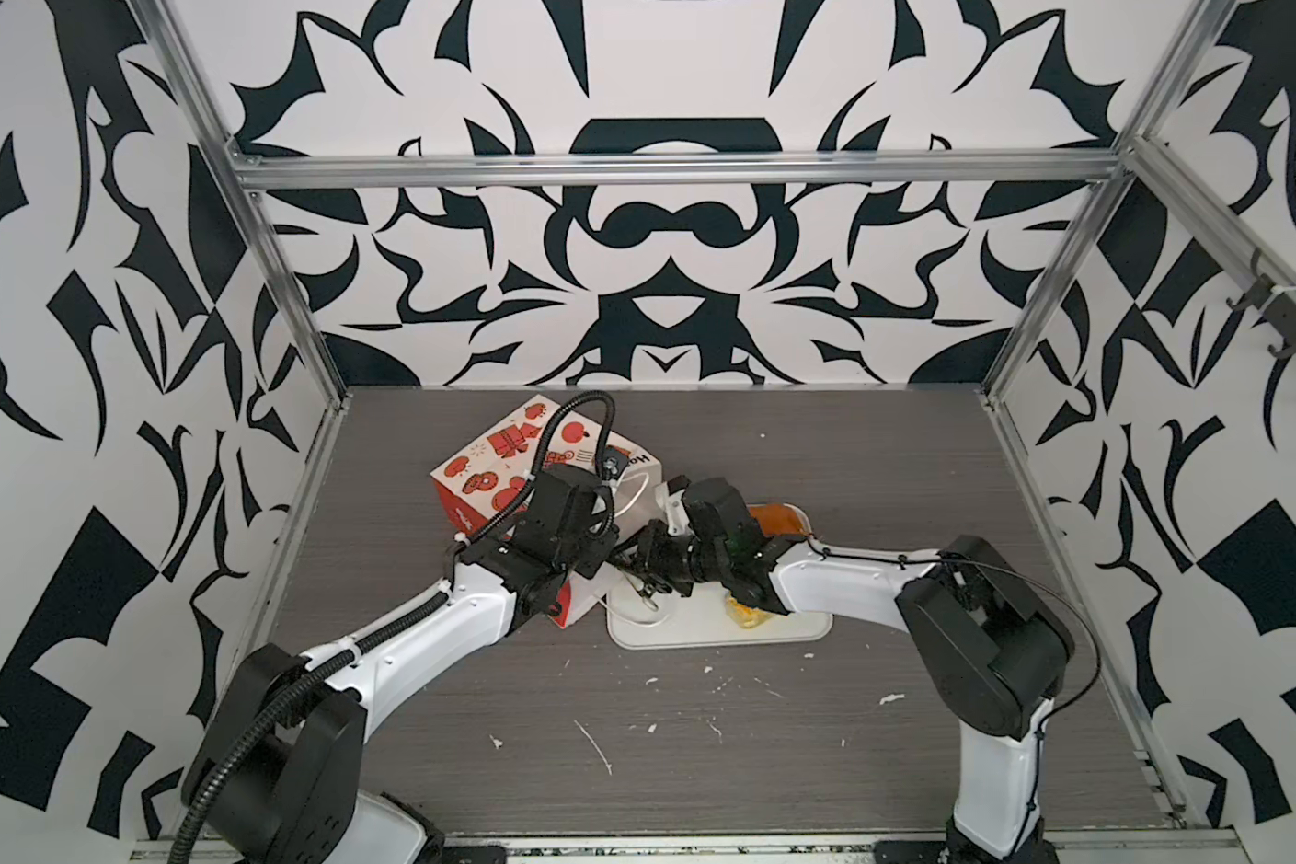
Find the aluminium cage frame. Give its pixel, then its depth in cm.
(1118, 162), 93.4 cm
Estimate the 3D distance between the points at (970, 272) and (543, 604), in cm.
87.5
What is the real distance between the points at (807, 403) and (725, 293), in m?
0.26
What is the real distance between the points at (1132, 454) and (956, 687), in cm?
62.4
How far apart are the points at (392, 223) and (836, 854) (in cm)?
101.4
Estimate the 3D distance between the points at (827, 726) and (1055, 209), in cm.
80.1
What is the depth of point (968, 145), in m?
0.95
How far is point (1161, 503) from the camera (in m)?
0.89
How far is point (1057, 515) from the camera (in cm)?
111.4
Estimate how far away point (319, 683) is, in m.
0.46
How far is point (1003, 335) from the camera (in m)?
1.19
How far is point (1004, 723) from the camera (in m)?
0.51
